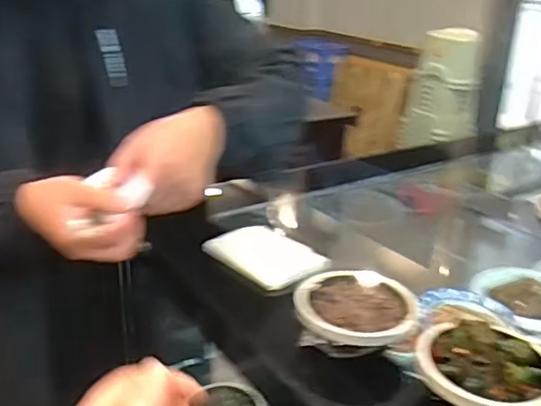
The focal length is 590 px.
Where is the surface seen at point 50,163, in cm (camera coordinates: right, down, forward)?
(-29.4, -5.3, 77.8)

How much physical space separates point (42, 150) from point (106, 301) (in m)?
0.241

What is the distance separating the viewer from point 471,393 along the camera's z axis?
449 millimetres

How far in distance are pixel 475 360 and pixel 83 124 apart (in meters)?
0.584

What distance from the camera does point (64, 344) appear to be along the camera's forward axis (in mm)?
832

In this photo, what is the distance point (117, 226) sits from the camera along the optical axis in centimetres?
59.8

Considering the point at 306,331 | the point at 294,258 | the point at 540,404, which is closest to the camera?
the point at 540,404

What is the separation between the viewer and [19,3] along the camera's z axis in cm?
73.8

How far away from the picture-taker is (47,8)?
75.9 cm

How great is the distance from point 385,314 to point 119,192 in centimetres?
29.4

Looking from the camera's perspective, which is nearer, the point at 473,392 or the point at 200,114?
the point at 473,392

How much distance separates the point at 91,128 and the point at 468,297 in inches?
28.16

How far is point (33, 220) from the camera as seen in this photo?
0.602 meters

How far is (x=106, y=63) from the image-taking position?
0.778 metres

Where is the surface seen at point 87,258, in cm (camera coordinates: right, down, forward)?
(-19.0, 5.7, 60.3)

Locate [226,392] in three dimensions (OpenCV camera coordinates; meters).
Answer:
(-0.060, 0.258, 0.797)

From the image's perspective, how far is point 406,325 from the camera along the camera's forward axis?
0.524 metres

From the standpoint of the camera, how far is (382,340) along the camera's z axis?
1.716 feet

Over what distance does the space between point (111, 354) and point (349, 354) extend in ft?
1.443

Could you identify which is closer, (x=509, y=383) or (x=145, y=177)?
(x=509, y=383)

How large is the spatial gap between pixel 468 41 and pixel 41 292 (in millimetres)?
2427

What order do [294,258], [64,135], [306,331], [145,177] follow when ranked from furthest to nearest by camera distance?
[64,135] > [294,258] > [145,177] > [306,331]

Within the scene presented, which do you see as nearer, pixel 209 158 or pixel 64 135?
pixel 209 158
